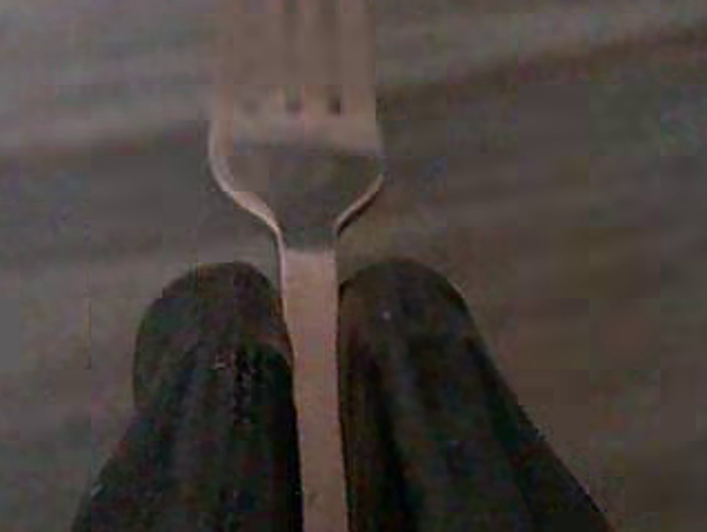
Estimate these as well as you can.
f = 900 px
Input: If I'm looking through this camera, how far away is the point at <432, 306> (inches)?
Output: About 3.4 inches
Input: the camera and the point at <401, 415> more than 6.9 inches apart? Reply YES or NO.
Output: NO
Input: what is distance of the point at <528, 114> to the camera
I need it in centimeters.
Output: About 18.3 centimeters
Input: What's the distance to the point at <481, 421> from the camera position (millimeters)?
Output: About 72 millimeters
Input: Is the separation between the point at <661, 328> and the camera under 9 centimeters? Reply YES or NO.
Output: NO
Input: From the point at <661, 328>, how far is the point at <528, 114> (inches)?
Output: About 2.4 inches
